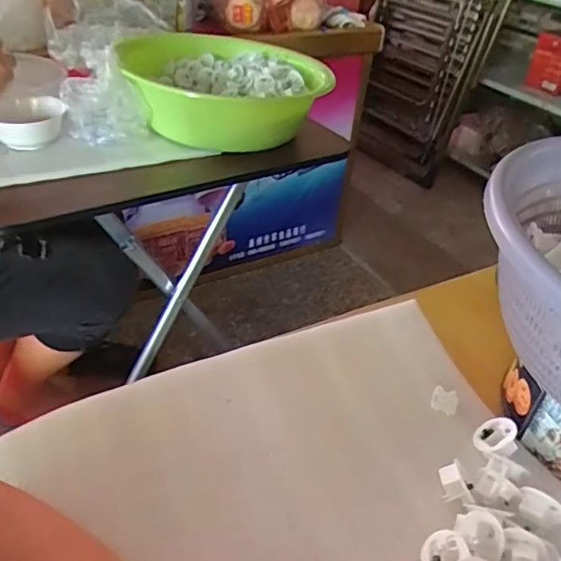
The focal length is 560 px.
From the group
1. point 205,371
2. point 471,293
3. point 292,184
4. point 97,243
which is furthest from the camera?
point 292,184

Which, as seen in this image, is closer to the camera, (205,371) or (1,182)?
(205,371)

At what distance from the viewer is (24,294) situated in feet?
2.72

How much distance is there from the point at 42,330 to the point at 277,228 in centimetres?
93.1

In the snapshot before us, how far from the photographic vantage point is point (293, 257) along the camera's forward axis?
185.8 cm

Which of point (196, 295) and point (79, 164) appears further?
point (196, 295)

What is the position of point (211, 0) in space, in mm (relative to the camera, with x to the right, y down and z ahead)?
(-162, -662, 1328)

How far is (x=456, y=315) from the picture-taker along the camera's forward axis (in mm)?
592

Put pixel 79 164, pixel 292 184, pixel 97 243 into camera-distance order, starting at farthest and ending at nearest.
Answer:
pixel 292 184 > pixel 97 243 > pixel 79 164

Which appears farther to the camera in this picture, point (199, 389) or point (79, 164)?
point (79, 164)

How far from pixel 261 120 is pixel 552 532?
2.021ft

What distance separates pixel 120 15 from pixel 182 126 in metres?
0.39

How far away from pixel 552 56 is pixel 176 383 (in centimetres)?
218.5

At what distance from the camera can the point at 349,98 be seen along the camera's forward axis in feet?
5.42

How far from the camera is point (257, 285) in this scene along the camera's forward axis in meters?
1.80

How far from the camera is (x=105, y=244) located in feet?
3.01

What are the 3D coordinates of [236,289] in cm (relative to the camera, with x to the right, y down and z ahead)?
(-13.8, 2.8, 178.2)

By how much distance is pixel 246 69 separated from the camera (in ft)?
3.12

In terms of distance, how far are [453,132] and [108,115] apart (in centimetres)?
171.9

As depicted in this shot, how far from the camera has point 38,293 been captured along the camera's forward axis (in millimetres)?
834

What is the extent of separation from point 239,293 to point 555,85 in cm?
143.9

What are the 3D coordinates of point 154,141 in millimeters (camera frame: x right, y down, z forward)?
(-192, -212, 855)

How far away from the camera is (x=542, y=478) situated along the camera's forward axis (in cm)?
40.2
